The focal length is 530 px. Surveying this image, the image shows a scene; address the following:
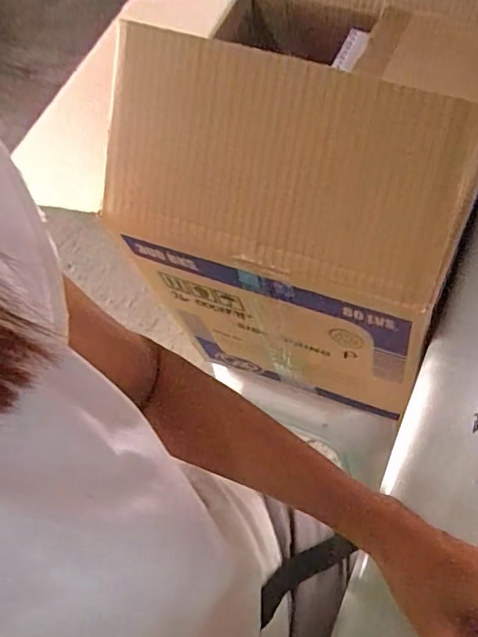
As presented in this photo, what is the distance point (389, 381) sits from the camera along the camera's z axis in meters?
0.501

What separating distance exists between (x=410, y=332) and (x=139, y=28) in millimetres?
289

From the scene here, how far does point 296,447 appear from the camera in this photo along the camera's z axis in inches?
13.51

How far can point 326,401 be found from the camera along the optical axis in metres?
0.646

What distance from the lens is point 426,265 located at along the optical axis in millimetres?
362

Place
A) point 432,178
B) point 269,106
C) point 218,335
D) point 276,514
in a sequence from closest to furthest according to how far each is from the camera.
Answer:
point 432,178 → point 269,106 → point 276,514 → point 218,335

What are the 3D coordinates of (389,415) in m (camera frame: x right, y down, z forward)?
(0.178, 0.114, 0.583)

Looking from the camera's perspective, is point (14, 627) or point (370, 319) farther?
point (370, 319)

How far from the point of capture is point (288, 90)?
1.243ft

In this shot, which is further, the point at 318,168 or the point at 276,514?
the point at 276,514

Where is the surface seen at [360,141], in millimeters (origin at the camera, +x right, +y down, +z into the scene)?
(88, -119, 367)

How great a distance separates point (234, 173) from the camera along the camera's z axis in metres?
0.415

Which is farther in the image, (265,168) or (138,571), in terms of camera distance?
(265,168)

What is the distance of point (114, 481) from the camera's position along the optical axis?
9.50 inches

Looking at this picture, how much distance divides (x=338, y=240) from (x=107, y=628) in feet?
0.918

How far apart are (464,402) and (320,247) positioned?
15.6 centimetres

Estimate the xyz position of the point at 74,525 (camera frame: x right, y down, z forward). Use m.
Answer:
(-0.061, 0.083, 0.217)

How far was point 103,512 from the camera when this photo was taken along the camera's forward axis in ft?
0.753

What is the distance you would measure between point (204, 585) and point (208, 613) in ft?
0.063

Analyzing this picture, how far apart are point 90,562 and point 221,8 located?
1.931 feet

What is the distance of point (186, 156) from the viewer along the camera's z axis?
429 mm

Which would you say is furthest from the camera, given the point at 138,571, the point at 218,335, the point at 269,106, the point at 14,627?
the point at 218,335

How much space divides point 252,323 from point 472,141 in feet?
0.849
